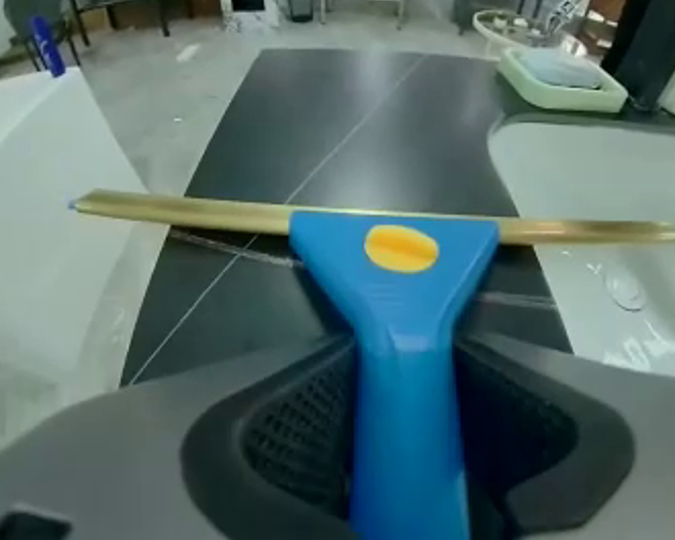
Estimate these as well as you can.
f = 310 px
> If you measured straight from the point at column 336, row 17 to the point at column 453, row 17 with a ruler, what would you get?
4.1 feet
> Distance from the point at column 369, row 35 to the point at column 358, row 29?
0.5 feet
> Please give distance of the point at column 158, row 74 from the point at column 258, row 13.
3.3 feet
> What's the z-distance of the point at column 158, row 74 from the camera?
6.5 feet
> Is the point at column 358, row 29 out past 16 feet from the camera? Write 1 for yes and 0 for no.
0
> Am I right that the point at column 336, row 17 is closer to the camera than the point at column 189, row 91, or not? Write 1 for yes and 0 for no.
0
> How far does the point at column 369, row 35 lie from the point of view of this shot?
7.2 feet
